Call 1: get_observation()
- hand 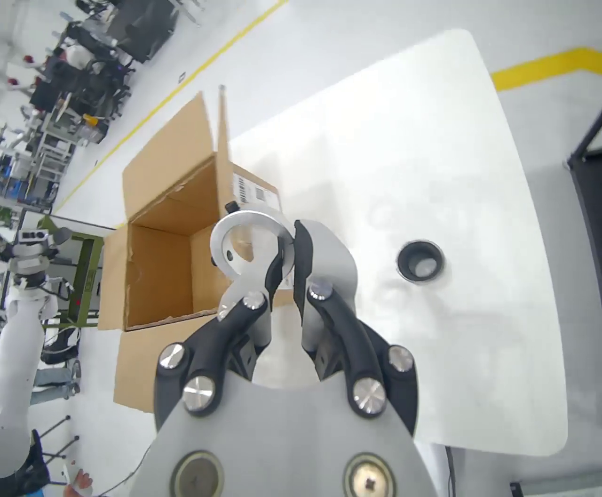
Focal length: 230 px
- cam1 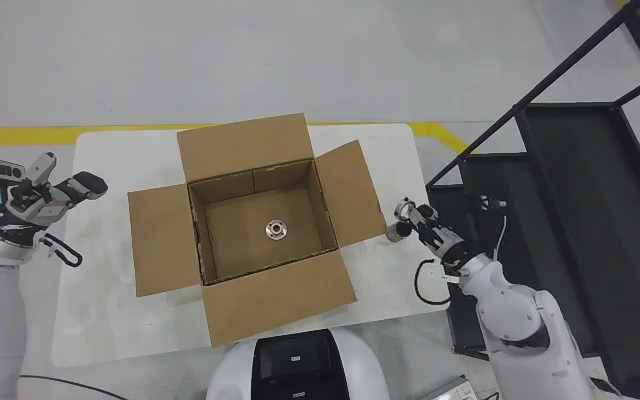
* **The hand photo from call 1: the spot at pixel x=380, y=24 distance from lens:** 117.8 cm
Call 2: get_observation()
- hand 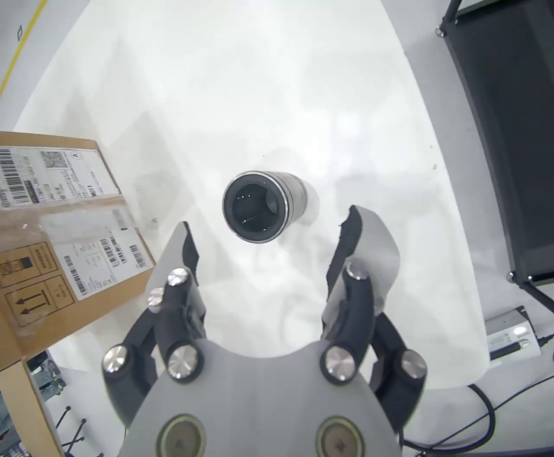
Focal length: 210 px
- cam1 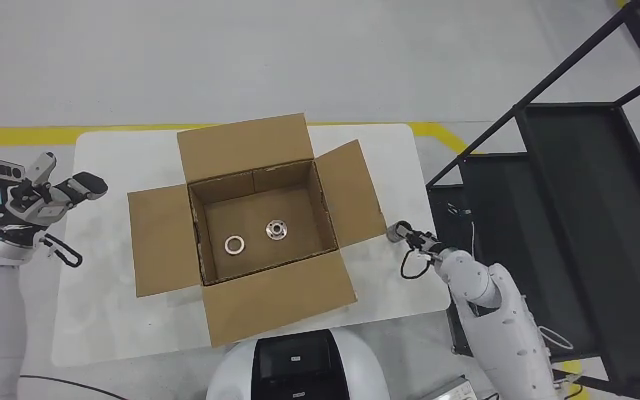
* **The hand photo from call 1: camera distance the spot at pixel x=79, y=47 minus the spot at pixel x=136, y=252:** 238.3 cm
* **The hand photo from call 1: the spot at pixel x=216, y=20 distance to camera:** 241.4 cm
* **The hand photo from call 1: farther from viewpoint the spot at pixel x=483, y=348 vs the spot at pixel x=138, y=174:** the spot at pixel x=138, y=174
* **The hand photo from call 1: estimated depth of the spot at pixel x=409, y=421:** 5.6 cm
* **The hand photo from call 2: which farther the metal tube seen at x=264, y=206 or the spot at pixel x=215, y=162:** the spot at pixel x=215, y=162
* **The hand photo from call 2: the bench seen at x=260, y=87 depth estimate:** 19.2 cm
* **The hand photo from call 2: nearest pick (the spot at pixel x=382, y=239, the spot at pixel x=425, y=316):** the spot at pixel x=382, y=239
